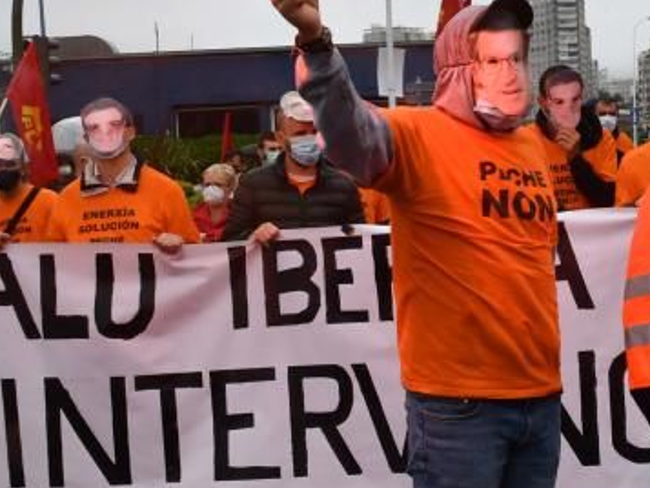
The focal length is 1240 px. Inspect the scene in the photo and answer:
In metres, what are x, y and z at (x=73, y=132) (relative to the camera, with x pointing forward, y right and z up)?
(20.14, -3.76, 1.71)

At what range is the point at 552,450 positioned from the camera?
363 cm

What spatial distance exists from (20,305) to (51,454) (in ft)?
2.38

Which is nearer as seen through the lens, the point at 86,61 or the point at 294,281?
the point at 294,281

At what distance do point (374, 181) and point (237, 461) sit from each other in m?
2.99

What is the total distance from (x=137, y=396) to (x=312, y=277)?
1.00m

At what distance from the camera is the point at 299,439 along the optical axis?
19.5 ft

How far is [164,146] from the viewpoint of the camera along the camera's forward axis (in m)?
31.2

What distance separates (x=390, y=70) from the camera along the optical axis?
825 inches

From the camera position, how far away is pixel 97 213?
6.44 metres

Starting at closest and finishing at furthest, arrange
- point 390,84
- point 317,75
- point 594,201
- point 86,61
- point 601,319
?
point 317,75, point 601,319, point 594,201, point 390,84, point 86,61

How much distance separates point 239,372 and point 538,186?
2800 mm

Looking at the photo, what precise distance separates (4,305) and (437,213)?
3.43 m

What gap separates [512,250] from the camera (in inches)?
136

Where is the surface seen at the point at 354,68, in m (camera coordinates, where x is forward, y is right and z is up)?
(43.96, 1.08, 6.12)

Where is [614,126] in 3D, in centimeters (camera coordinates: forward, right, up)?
(1196, 283, 116)

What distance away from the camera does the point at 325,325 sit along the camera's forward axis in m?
5.98

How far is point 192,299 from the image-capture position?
6.11 meters

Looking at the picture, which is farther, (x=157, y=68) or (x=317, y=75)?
(x=157, y=68)

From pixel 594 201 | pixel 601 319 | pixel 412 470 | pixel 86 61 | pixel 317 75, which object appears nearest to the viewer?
pixel 317 75

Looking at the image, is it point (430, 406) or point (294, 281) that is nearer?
point (430, 406)

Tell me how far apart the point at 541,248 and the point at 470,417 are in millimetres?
532

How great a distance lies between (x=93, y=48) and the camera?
70.0 metres
